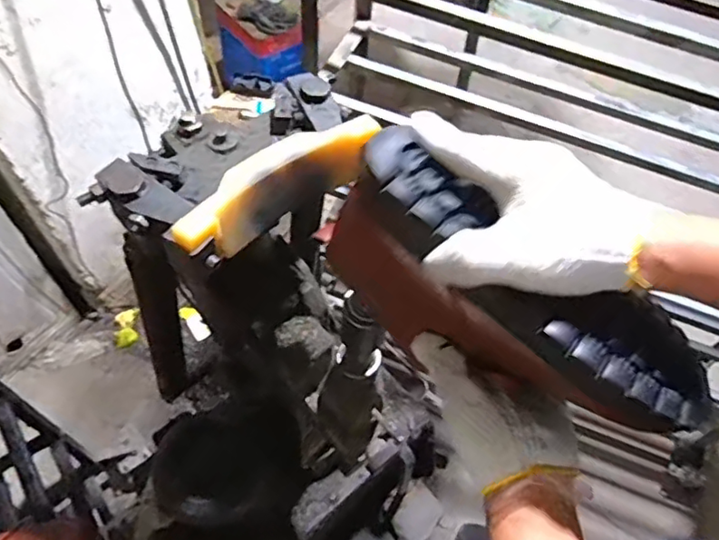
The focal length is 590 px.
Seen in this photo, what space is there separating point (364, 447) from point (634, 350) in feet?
1.47

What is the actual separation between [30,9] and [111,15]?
174mm

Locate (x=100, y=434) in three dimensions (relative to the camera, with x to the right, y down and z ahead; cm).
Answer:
(-59.5, 37.7, 138.7)

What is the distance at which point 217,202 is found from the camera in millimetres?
474

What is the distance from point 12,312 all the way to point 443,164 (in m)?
1.25

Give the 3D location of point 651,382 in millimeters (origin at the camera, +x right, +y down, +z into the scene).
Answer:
(185, 71, 367)

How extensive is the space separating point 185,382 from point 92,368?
681 mm

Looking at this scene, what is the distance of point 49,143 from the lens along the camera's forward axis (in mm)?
1078

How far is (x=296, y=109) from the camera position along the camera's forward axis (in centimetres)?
58.8

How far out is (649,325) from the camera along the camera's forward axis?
0.40 m

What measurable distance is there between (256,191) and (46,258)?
101.5 centimetres

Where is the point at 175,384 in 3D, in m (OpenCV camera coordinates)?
(-0.290, 0.180, 0.947)

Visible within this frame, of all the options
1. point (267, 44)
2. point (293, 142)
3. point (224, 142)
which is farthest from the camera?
point (267, 44)

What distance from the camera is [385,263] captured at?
16.30 inches

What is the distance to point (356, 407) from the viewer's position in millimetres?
680

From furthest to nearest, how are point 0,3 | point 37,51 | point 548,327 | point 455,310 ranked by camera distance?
point 37,51 → point 0,3 → point 455,310 → point 548,327

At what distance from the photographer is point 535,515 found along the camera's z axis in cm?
39.8

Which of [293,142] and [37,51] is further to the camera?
[37,51]

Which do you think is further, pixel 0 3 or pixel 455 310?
pixel 0 3

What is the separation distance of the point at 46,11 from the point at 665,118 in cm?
103.4

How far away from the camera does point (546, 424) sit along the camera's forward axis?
1.368ft

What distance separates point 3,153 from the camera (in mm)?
1041

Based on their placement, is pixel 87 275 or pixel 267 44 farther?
pixel 267 44
